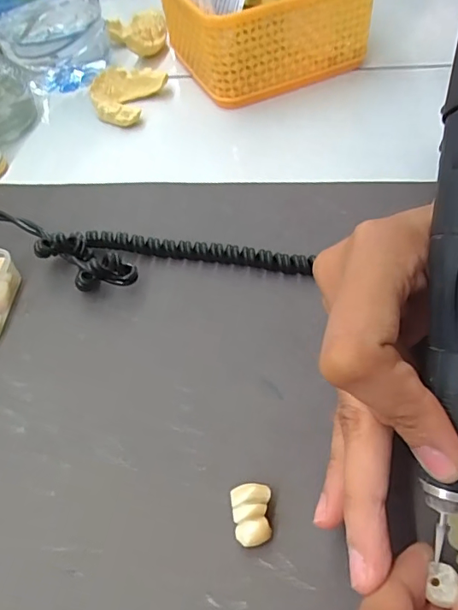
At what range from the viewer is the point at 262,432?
0.639 feet

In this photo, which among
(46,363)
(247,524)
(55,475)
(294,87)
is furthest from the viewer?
(294,87)

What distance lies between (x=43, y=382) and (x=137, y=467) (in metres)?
0.06

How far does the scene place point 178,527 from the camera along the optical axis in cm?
17.4

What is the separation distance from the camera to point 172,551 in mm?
169

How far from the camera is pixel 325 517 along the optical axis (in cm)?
15.9

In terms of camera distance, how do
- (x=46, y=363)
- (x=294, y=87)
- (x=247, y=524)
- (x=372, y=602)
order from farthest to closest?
(x=294, y=87)
(x=46, y=363)
(x=247, y=524)
(x=372, y=602)

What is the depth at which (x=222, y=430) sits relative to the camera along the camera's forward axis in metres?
0.20

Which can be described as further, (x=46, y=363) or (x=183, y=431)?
(x=46, y=363)

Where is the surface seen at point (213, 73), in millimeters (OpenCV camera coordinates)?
(-11, -163, 332)

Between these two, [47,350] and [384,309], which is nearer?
[384,309]

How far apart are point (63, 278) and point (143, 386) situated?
0.08 m

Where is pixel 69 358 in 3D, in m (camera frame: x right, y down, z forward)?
(-0.075, 0.025, 0.228)

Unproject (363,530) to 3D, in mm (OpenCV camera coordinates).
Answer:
(39, 66, 143)

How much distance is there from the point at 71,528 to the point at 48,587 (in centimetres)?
1.9

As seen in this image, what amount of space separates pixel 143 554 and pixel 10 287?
0.500ft

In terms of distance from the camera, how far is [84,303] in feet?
0.81

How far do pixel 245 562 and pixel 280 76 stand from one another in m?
0.31

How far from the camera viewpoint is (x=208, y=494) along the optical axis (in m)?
0.18

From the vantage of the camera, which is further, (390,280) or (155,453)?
(155,453)

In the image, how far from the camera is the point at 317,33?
1.086ft

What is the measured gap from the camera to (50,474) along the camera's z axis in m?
0.19

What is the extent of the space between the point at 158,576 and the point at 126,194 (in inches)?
8.56
